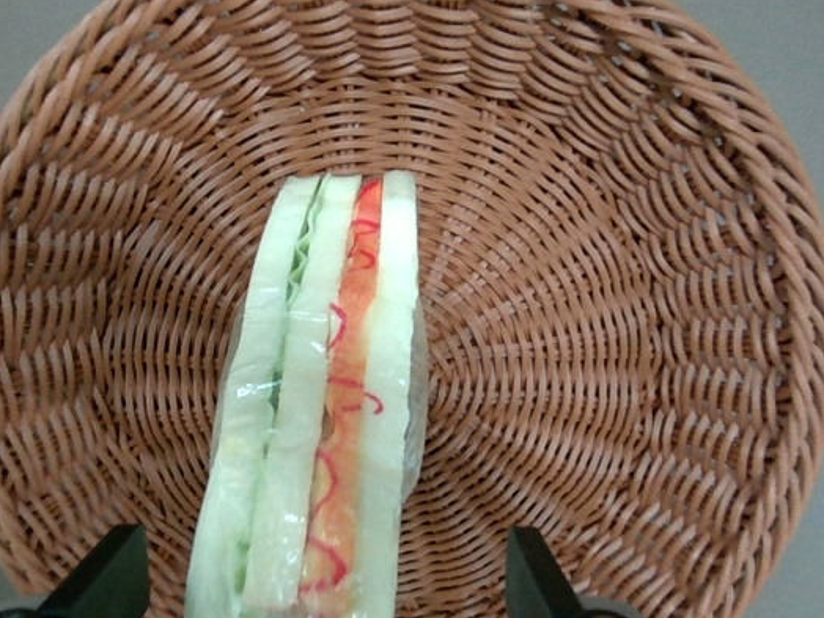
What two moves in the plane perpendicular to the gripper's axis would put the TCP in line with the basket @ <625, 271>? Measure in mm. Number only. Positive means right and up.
(+107, +67)
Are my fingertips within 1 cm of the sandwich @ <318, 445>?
No.
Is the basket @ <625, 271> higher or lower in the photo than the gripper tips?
Higher.
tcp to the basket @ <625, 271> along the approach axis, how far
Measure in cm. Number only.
8.1
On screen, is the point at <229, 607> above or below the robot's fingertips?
Below.
